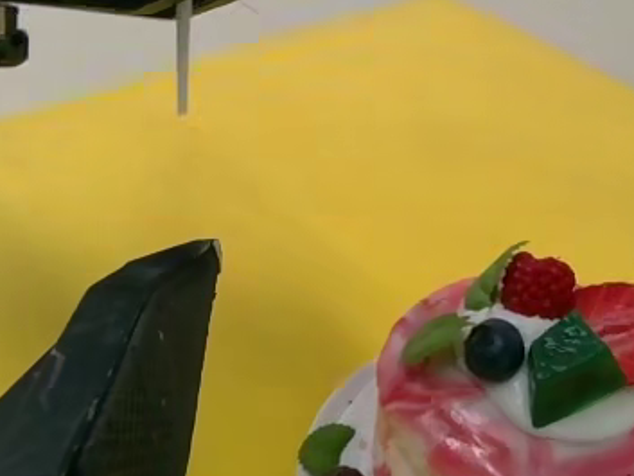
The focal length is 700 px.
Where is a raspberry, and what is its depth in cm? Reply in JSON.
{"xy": [539, 286], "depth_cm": 17.3}
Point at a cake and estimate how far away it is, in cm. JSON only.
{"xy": [539, 469], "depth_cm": 15.3}
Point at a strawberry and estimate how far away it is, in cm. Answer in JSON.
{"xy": [622, 313], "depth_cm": 16.7}
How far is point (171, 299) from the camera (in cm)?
8.1
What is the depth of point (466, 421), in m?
0.162
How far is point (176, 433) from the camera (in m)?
0.082
